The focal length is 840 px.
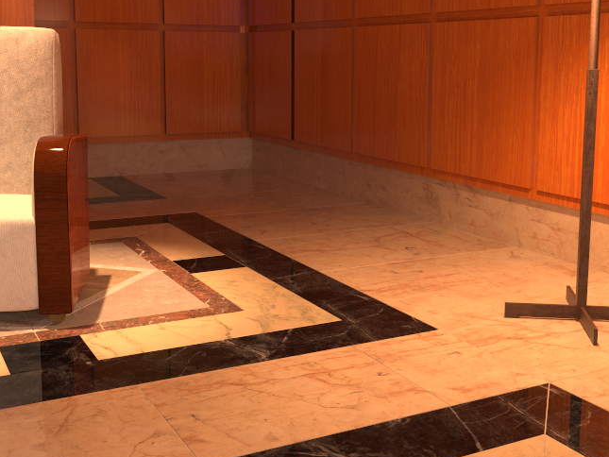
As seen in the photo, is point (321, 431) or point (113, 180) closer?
point (321, 431)

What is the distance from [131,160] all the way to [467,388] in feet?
14.2

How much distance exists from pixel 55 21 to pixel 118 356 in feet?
12.6

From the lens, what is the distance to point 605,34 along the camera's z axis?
3202mm

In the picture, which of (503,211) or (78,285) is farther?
(503,211)

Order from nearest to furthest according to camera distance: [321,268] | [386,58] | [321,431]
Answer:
1. [321,431]
2. [321,268]
3. [386,58]

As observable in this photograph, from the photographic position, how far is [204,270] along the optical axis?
11.3 feet

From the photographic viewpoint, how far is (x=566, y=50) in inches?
134

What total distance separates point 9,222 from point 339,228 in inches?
77.2

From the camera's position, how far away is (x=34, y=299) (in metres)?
2.72

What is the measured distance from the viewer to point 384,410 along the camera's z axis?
2.10 m

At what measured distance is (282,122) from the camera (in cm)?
588

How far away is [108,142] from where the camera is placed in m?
6.00

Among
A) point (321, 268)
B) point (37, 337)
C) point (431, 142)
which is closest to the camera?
point (37, 337)

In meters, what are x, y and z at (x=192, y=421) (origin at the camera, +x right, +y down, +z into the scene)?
(-0.27, 0.46, 2.04)

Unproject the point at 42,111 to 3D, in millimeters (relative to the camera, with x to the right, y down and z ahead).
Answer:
(-944, -421, 3021)

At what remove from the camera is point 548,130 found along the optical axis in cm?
354

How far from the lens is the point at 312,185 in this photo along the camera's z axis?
566 cm

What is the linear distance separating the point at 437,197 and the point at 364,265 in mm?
1039

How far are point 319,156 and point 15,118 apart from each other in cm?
279

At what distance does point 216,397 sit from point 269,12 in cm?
423

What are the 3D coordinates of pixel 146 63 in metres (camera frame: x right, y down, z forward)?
(-1.13, -1.18, 5.99)
